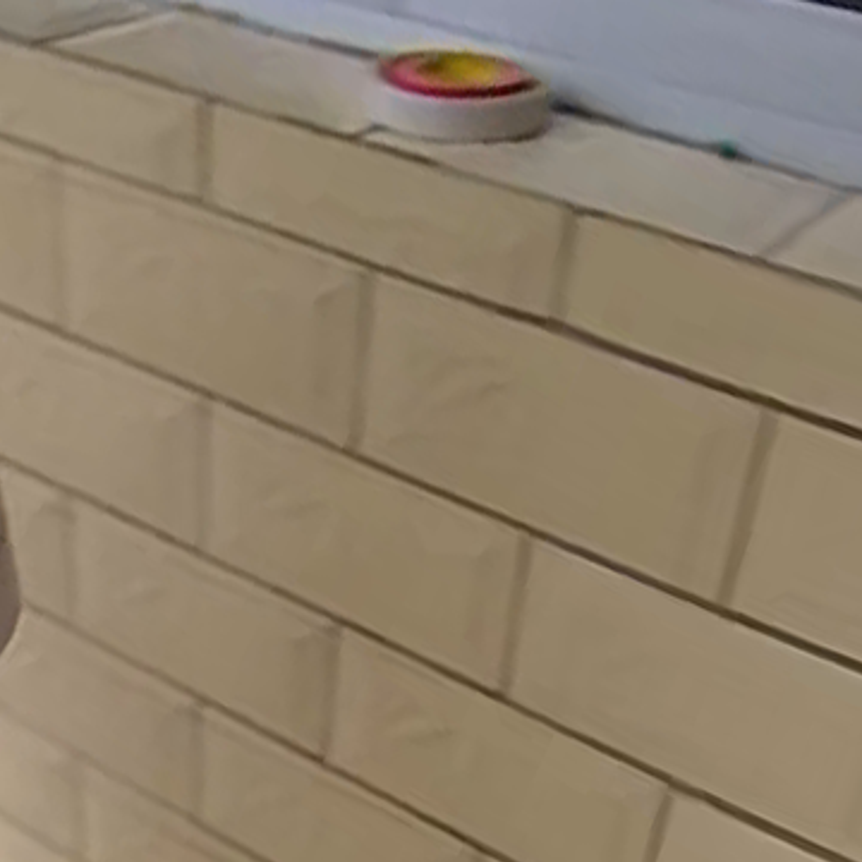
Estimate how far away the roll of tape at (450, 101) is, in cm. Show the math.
Edge pixels: (370, 97), (551, 99)
Actual span ≈ 8.5 cm
Span in the image = √((551 - 370)² + (99 - 97)²) = 181 px
Focal length ≈ 1430 px
Distance from the camera = focal length · actual span / span in the image = 1430 · 8.5 / 181 = 67.2 cm
